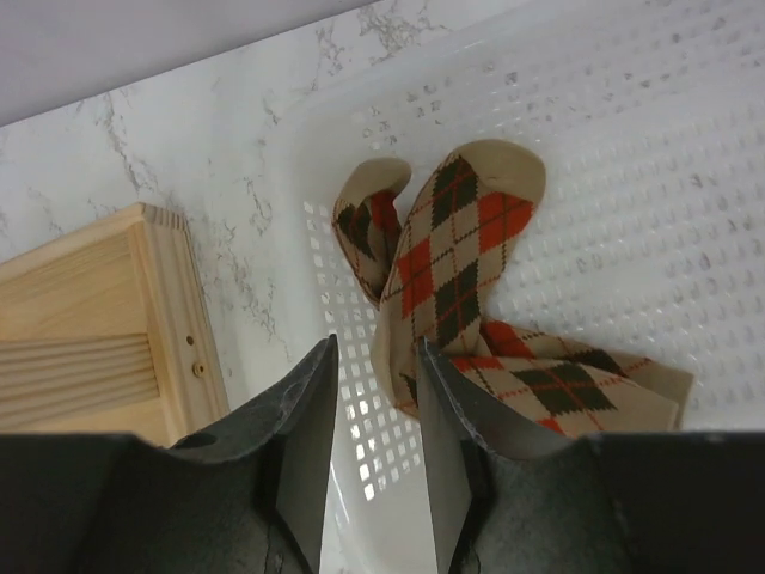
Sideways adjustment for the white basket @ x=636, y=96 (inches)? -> right 6.6 in
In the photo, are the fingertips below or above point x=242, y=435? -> above
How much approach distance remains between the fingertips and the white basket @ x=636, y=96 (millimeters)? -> 205 mm
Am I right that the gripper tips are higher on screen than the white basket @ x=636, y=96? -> no
